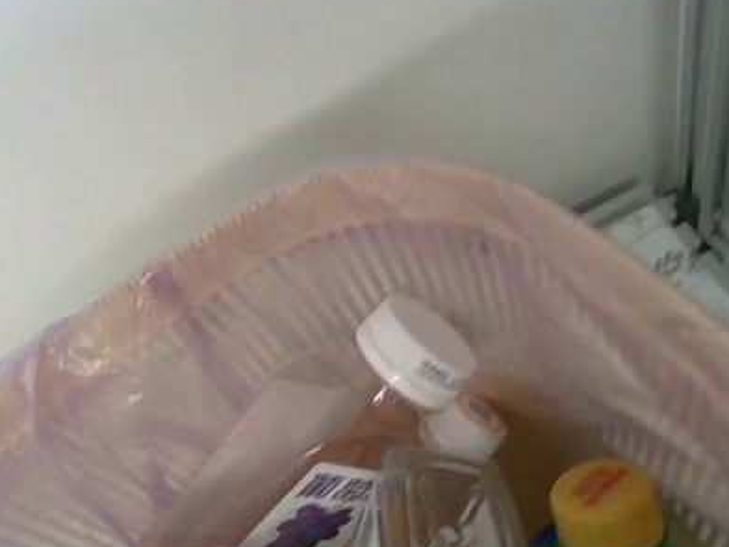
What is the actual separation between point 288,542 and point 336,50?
0.280 metres

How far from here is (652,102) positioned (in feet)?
1.762

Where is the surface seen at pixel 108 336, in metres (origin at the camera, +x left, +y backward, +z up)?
(0.082, -0.231, -0.020)

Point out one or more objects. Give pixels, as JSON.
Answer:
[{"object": "plastic bottles", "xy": [410, 501]}]

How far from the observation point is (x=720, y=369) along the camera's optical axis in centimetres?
15.4

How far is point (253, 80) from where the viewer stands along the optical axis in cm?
41.7

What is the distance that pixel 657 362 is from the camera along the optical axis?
0.167m

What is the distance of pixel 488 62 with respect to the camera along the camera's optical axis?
18.31 inches

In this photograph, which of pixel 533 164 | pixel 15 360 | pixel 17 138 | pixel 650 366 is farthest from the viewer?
pixel 533 164

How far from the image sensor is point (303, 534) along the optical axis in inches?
9.83

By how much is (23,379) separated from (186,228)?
0.839ft

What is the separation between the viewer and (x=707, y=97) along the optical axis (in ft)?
1.538

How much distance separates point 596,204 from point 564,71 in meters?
0.138

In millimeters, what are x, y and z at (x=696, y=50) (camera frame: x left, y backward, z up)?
(-202, -457, 135)

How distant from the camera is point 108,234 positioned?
1.489ft

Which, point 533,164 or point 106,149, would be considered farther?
point 533,164

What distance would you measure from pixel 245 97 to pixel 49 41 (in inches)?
4.20

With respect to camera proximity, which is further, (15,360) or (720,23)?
(720,23)
